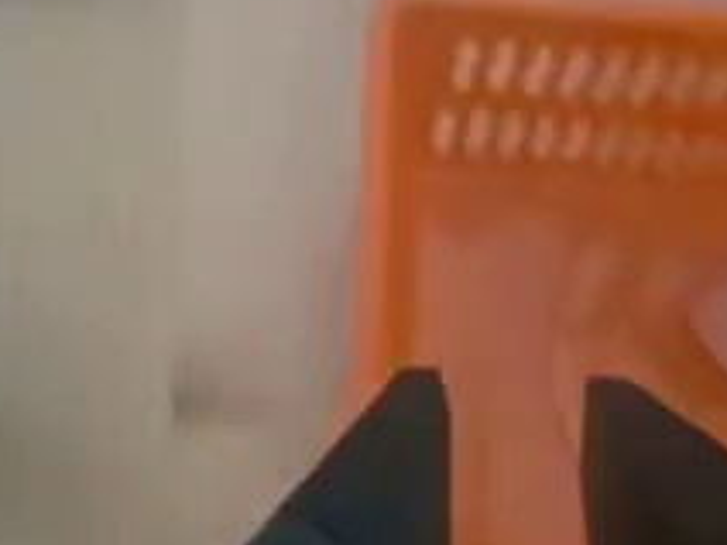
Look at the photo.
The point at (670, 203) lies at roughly 0.242 m from the camera.
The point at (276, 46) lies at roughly 0.248 m from the camera.
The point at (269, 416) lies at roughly 0.225 m from the camera.
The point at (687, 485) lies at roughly 0.079 m from the camera.
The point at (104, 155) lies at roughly 0.236 m from the camera.
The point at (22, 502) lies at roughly 0.216 m from the camera.
